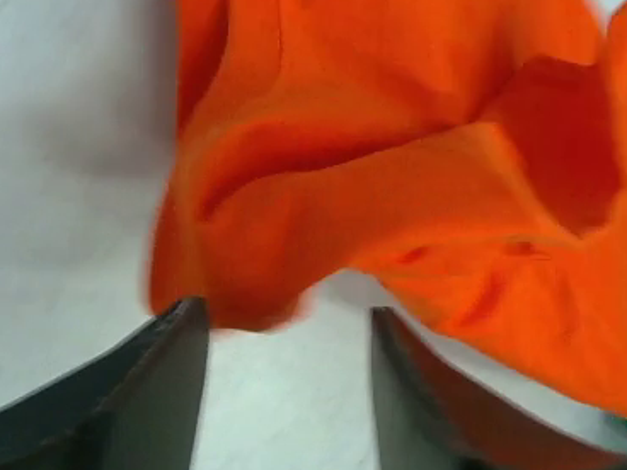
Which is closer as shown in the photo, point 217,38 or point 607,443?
point 217,38

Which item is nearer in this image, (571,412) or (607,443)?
(571,412)

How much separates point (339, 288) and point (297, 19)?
0.17 metres

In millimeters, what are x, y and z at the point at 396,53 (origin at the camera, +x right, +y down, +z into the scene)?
(34, -74, 273)

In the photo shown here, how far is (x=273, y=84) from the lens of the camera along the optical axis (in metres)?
0.26

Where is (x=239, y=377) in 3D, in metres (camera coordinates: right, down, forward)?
(-0.039, 0.074, 0.350)

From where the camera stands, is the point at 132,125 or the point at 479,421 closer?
the point at 479,421

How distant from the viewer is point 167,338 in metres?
0.12

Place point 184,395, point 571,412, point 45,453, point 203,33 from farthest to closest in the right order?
point 571,412, point 203,33, point 184,395, point 45,453

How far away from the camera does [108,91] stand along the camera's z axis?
0.27 metres

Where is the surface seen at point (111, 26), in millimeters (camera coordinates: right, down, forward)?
(-79, -82, 263)

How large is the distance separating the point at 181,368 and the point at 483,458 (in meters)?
0.08

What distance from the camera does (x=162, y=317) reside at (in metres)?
0.13

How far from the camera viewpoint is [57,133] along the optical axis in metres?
0.26

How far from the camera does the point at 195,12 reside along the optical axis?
0.832 ft

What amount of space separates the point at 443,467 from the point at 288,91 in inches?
7.96

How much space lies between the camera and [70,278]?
27.7 centimetres

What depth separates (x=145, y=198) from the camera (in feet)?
0.95

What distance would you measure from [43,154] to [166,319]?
15.7 centimetres

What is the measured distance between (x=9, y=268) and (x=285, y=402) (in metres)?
0.17

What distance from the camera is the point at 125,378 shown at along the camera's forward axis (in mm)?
97

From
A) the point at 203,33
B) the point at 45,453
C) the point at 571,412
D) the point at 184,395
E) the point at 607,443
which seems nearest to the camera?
the point at 45,453

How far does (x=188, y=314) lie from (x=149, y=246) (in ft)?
0.55
